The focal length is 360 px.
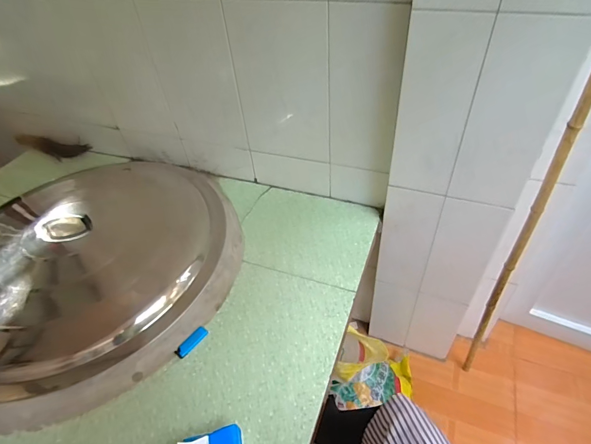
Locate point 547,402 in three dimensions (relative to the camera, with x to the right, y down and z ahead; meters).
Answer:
(0.855, 0.610, 1.230)

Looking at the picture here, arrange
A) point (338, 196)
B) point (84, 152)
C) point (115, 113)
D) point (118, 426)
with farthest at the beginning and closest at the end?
point (84, 152) → point (115, 113) → point (338, 196) → point (118, 426)

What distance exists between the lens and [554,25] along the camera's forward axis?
23.09 inches

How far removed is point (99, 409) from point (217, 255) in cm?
39.2

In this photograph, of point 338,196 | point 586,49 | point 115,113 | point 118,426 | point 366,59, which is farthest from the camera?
point 115,113

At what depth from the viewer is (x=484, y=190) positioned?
83.0cm

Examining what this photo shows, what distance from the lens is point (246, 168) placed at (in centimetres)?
114.6

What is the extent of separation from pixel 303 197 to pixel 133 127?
617 millimetres

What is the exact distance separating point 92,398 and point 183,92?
0.779 metres

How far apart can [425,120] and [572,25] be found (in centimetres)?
27.3

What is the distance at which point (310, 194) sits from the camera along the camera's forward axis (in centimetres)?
111.4

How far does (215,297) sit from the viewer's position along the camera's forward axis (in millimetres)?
858

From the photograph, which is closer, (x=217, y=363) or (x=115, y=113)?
(x=217, y=363)

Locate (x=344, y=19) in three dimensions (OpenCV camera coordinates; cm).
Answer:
(9.9, -41.2, 73.9)

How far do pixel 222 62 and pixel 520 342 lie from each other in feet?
4.812

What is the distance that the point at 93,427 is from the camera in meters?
0.683

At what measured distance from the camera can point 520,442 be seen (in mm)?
1166

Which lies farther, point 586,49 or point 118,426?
point 118,426

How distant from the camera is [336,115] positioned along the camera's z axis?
89.4 centimetres

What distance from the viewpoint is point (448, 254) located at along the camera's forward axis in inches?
40.49

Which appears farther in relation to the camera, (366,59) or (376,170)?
(376,170)

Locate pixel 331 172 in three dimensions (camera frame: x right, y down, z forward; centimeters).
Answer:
(10.3, -14.1, 103.5)

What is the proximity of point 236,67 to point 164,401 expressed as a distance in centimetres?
77.1
